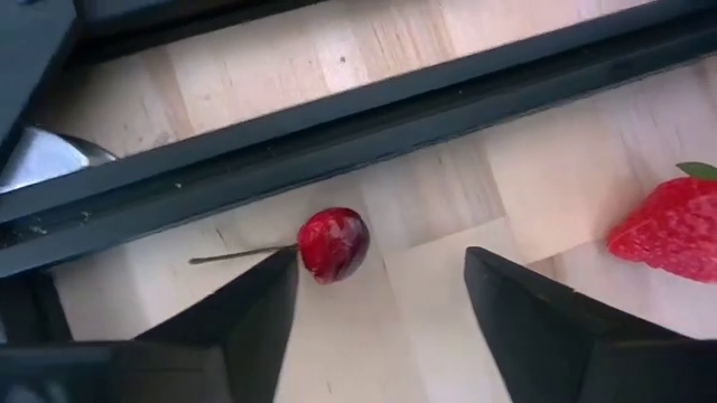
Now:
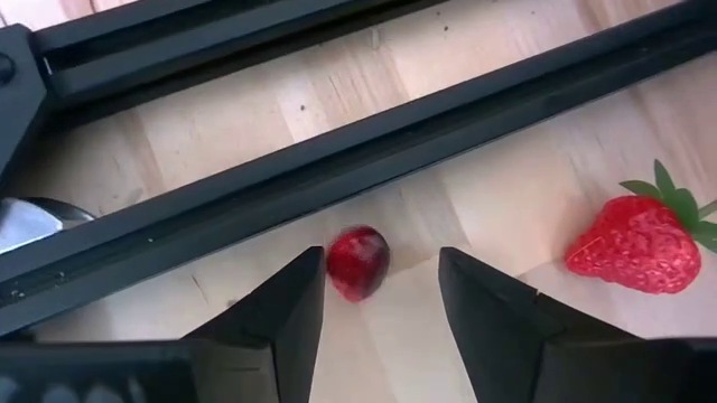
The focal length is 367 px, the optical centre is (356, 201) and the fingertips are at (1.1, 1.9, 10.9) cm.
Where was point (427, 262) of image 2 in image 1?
[459, 235]
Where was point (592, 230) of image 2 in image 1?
[641, 211]
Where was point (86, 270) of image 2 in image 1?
[109, 211]
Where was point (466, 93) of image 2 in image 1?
[514, 55]
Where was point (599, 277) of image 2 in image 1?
[645, 262]
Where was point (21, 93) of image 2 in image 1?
[48, 14]
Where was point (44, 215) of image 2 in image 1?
[69, 149]
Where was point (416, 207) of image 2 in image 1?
[454, 174]
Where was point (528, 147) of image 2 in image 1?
[577, 118]
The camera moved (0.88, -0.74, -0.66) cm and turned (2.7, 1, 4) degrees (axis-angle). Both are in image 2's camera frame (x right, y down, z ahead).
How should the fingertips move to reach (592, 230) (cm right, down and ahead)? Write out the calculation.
Same point in image 1: (641, 211)
Lens distortion: small
Corrected for the turn = (641, 211) rotated by (-2.7, -1, -4) degrees = (632, 209)
Disparity in x = 632 - 592 = 40 px
Pixels from centre = 632 - 356 = 276 px
Depth = (focal length * move right - pixels from centre * move ahead) / disparity = (367 * 0.88 - 276 * (-0.66)) / 40 = (322.96 - (-182.16)) / 40 = 505.12 / 40 = 12.6 cm
Right of the camera = (x - centre x) * depth / focal length = (592 - 356) * 12.6 / 367 = 8.1 cm
Down from the camera = (y - centre y) * depth / focal length = (230 - 201) * 12.6 / 367 = 1.0 cm
From the fingertips = (right, down, depth) - fingertips = (8.1, 1.0, 12.6) - (1.1, 1.9, 10.9) = (7.0, -0.9, 1.7) cm
Is that point where the fingertips would close? no
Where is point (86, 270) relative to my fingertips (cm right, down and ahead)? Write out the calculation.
Same point in image 1: (109, 211)
Lens distortion: small
Corrected for the turn = (109, 211) rotated by (-2.7, -1, -4) degrees = (101, 246)
Disparity in y = 246 - 270 = -24 px
Pixels from centre = 246 - 201 = 45 px
Depth = (focal length * move down - pixels from centre * move ahead) / disparity = (367 * (-0.74) - 45 * (-0.66)) / (-24) = (-271.58 - (-29.7)) / (-24) = -241.88 / (-24) = 10.1 cm
Right of the camera = (x - centre x) * depth / focal length = (86 - 356) * 10.1 / 367 = -7.4 cm
Down from the camera = (y - centre y) * depth / focal length = (270 - 201) * 10.1 / 367 = 1.9 cm
From the fingertips = (right, down, depth) - fingertips = (-7.4, 1.9, 10.1) - (1.1, 1.9, 10.9) = (-8.5, 0.0, -0.8) cm
Is that point where the fingertips would close? no
